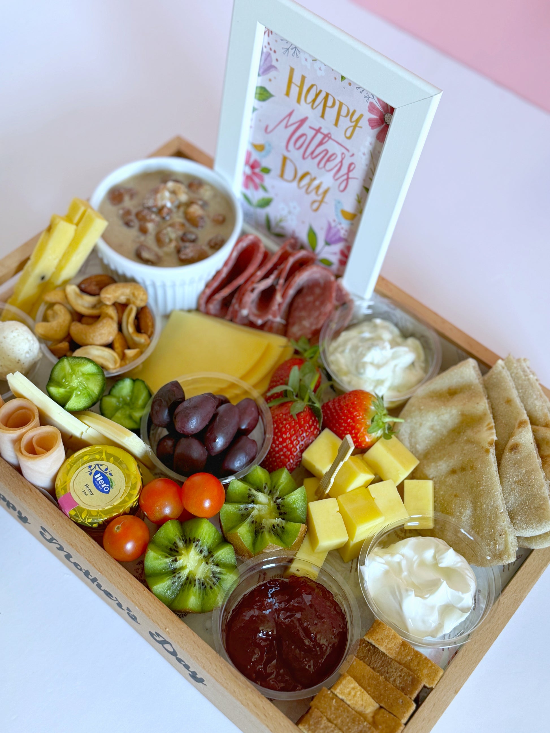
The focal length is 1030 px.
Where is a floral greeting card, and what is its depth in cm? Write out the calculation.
Position in the image: (310, 152)
Edges: (297, 46), (323, 264)
Apparent span = √((323 − 297)² + (264 − 46)²) = 220 px
Actual span ≈ 12.0 cm
Distance from the camera = focal length × actual span ÷ apparent span = 1030 × 12.0 ÷ 220 = 56.2 cm
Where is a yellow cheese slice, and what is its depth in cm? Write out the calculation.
Position in the image: (201, 349)
Edges: (143, 363), (285, 340)
Apparent span = √((285 − 143)² + (363 − 340)²) = 144 px
Actual span ≈ 8.1 cm
Distance from the camera = focal length × actual span ÷ apparent span = 1030 × 8.1 ÷ 144 = 57.9 cm
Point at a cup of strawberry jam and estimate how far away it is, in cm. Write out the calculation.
Position in the image: (287, 626)
Edges: (239, 567), (336, 679)
Apparent span = √((336 − 239)² + (679 − 567)²) = 148 px
Actual span ≈ 6.8 cm
Distance from the camera = focal length × actual span ÷ apparent span = 1030 × 6.8 ÷ 148 = 47.3 cm
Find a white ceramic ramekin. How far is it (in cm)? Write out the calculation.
Position in the image: (167, 278)
Edges: (158, 158), (174, 308)
Apparent span = √((174 − 158)² + (308 − 158)²) = 151 px
Actual span ≈ 8.6 cm
Distance from the camera = focal length × actual span ÷ apparent span = 1030 × 8.6 ÷ 151 = 58.7 cm
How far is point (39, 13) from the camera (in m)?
0.77
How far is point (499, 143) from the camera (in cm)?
75.7
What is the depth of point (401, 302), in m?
0.60
